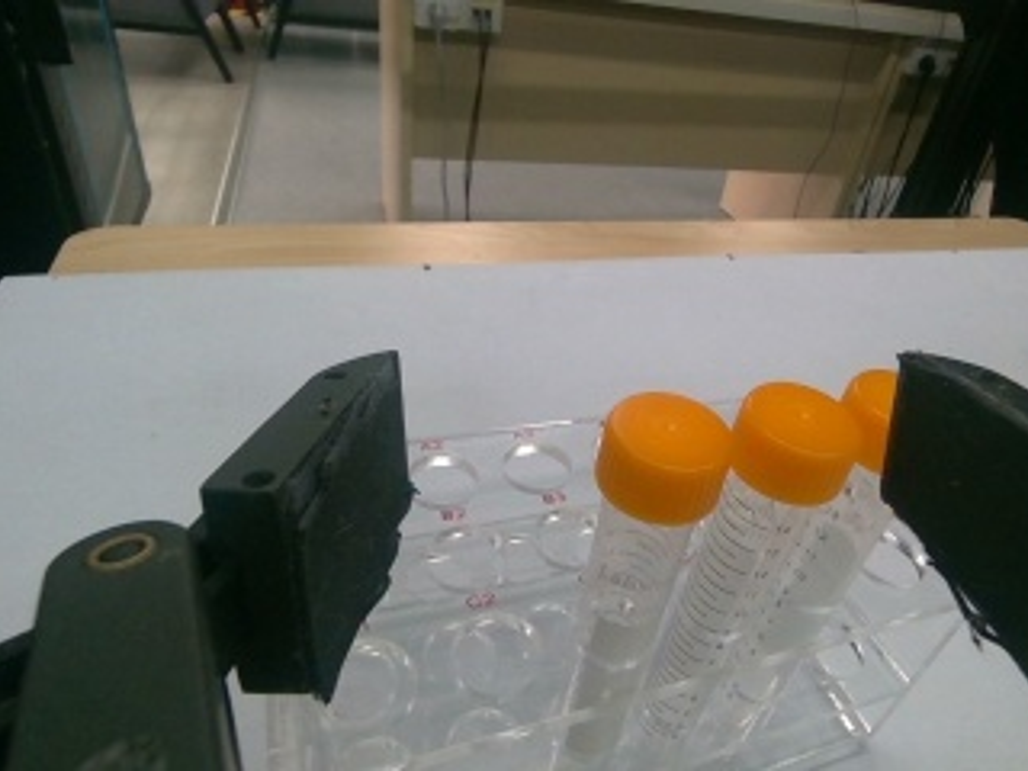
**I'm curious how wide the orange cap seen at <663, 460> is. [inches] Just the number.**
0.8

